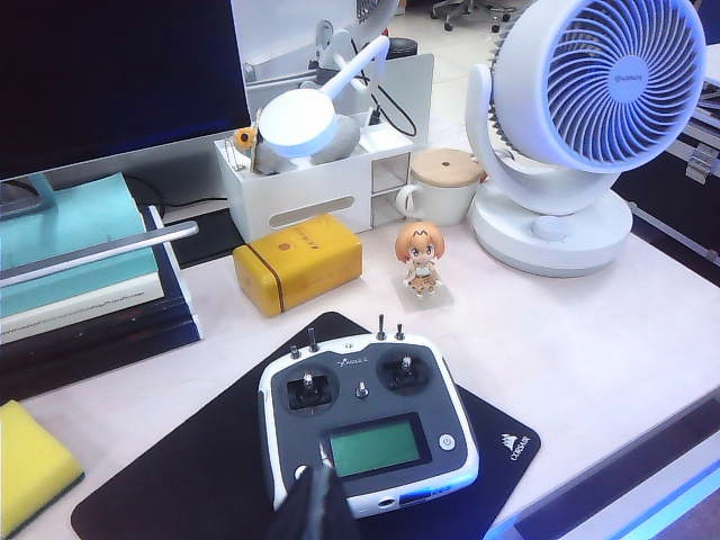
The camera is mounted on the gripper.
When the sponge is pulled away from the controller, which side of the sponge goes first, right or left?
Left
In the camera image, which way does the gripper travel when it goes straight from the sponge over to the controller: right or left?
Right
